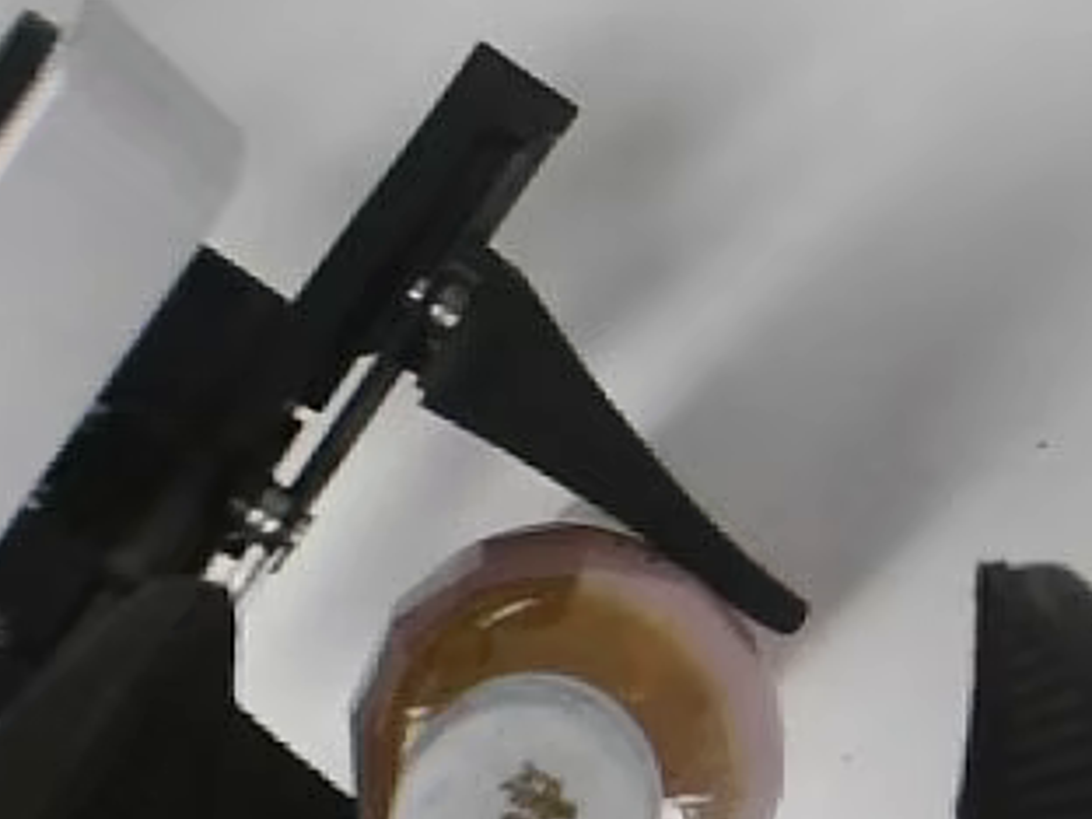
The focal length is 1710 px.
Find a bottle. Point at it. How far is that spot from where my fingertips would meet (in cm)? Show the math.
Where the fingertips would meet: pixel (607, 701), depth: about 12.1 cm
Bottle: pixel (565, 722), depth: about 19.3 cm
Forward = object depth - fingertip depth = 19.3 - 12.1 = 7.2 cm
Right of the fingertips: about -0.5 cm
Down from the fingertips: about 1.8 cm
Total distance = sqrt(forward^2 + right^2 + down^2) = sqrt(7.2^2 + (-0.5)^2 + 1.8^2) = 7.4 cm
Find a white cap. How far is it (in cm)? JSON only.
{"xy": [526, 806], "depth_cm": 19.0}
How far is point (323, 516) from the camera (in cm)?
41.9
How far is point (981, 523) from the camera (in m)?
0.404
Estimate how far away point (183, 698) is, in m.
0.104
